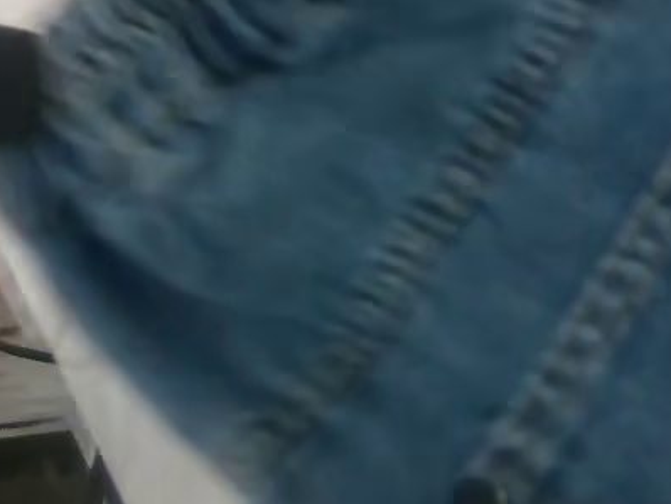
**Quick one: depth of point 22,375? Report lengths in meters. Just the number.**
1.239

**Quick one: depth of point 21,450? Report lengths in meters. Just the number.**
1.194

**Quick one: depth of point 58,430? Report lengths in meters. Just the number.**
1.207

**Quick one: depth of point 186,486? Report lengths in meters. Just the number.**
0.412

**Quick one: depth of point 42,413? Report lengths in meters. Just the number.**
1.191

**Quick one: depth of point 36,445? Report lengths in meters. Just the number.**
1.205

